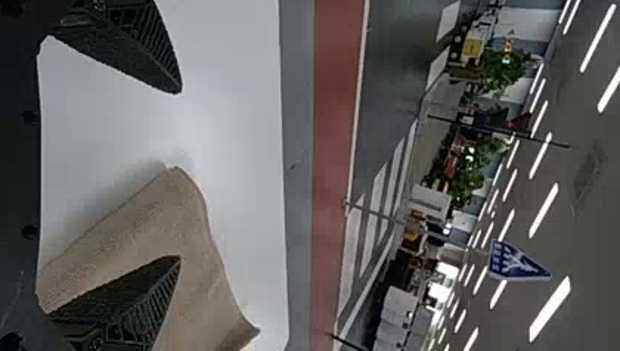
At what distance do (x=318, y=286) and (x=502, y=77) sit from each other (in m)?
7.224

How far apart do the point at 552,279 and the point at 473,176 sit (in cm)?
663.8

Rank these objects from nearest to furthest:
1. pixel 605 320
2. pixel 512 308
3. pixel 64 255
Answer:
pixel 64 255 < pixel 605 320 < pixel 512 308

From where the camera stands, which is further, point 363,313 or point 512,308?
point 363,313

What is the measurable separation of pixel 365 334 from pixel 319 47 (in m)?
8.090

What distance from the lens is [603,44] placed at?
19.360 feet

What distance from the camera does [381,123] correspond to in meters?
4.191

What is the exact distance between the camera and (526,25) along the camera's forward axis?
12.323 meters

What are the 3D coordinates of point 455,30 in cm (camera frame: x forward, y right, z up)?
(774.4, 355.1, 355.4)

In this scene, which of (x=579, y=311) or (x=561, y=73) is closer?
(x=579, y=311)

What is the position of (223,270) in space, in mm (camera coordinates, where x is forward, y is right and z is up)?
(463, -125, -138)

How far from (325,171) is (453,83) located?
7.375 metres

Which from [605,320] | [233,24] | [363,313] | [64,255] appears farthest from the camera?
[363,313]

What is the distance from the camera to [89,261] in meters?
0.284

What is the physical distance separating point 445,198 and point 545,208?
1.996m

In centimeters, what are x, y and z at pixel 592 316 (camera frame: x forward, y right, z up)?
(338.0, 299.7, -149.6)

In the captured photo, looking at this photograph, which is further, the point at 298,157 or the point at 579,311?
the point at 579,311

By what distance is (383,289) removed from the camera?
8.533 meters

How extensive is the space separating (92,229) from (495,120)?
22.473 feet

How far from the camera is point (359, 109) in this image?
10.795 feet

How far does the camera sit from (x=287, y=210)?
2.443 metres

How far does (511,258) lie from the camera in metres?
2.931

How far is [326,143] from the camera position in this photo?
278.2 cm
